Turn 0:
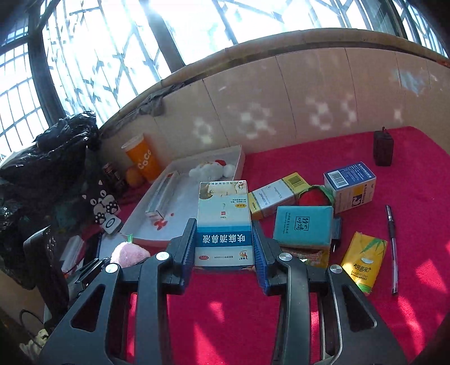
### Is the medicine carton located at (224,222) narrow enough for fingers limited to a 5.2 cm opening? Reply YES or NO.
YES.

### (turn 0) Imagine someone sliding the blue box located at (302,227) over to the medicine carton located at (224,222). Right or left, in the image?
Left.

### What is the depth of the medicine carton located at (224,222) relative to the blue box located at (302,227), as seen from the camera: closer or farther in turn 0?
Closer.

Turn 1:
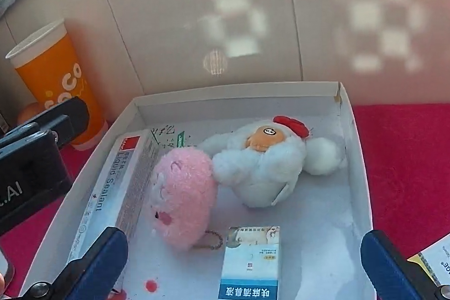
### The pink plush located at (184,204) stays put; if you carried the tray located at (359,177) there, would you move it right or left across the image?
Left.

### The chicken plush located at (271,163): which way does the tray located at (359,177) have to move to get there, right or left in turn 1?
Left.

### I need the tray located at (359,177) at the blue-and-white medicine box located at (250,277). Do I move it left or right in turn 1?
Left.

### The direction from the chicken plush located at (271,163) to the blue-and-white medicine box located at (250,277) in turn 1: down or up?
Down.

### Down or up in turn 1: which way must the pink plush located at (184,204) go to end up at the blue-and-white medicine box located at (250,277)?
Down.

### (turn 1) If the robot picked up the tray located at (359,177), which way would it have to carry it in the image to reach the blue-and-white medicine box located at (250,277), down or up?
Down.

